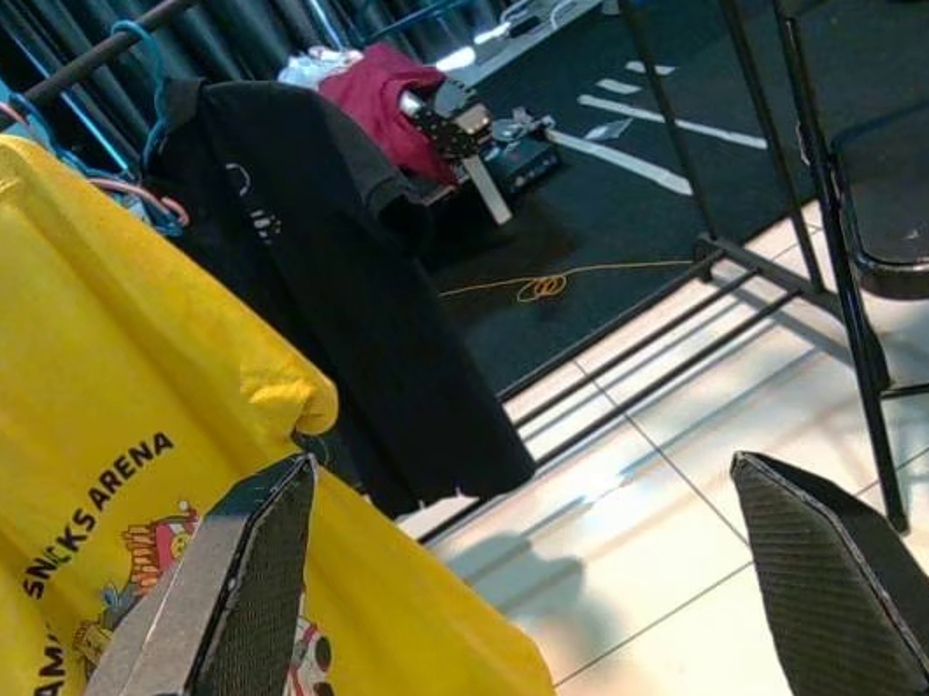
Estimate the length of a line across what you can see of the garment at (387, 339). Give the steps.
Physical size ~ 64.4 cm
Edge pixels: (191, 82), (504, 491)
Size in the image = sqrt((504 - 191)**2 + (491 - 82)**2) = 515 px
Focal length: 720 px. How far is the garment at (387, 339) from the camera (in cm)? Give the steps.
Depth = focal length * physical size / size in the image = 720 * 64.4 / 515 = 90.0 cm
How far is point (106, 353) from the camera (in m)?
0.387
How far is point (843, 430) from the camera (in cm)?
106.2
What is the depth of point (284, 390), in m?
0.427
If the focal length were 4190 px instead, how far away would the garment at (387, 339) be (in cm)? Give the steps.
Depth = focal length * physical size / size in the image = 4190 * 64.4 / 515 = 524.0 cm
